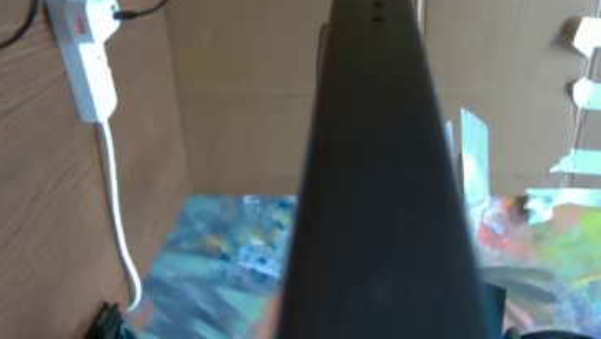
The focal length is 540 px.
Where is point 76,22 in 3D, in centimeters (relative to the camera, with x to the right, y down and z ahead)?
(-23.7, -15.6, 57.7)

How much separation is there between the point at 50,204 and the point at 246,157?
0.503 m

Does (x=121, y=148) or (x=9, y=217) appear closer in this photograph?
(x=9, y=217)

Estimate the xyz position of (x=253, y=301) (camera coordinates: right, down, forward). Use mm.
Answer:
(-105, 299, 1227)

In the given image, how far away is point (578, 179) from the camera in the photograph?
1014mm

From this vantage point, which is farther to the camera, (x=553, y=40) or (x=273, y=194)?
(x=273, y=194)

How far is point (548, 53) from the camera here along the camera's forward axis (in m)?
0.906

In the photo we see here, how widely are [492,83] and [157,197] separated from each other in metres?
0.616

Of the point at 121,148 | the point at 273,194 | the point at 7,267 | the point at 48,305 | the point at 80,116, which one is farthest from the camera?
the point at 273,194

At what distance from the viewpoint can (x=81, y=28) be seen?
0.580 meters

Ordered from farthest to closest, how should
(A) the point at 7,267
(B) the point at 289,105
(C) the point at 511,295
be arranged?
(C) the point at 511,295, (B) the point at 289,105, (A) the point at 7,267

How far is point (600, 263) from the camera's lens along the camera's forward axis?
1103mm

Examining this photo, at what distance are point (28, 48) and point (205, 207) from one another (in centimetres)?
62.3

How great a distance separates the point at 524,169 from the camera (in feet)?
3.332

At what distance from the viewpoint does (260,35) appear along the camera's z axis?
93.9cm

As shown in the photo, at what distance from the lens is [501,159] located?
3.310ft

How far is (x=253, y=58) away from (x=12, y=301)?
576mm

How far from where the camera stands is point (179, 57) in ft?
3.192

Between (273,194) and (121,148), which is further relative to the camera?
(273,194)

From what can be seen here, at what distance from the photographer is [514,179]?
3.371 feet

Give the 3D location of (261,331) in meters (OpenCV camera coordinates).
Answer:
(-0.089, 0.377, 1.263)

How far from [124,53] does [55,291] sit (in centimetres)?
34.8

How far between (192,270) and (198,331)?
174 mm
